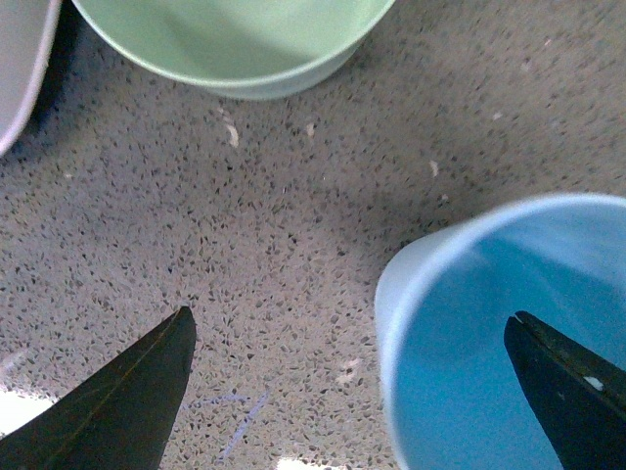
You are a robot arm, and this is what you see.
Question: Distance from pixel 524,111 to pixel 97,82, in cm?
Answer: 18.1 centimetres or so.

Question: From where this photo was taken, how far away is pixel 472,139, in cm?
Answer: About 16.3 centimetres from the camera.

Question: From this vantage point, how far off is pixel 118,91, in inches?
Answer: Pixel 118,91 sits about 6.5 inches away.

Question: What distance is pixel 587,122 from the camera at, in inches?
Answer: Close to 6.4 inches.

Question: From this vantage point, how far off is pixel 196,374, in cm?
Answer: 16.3 centimetres, roughly.

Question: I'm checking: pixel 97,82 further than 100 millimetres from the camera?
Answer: Yes.

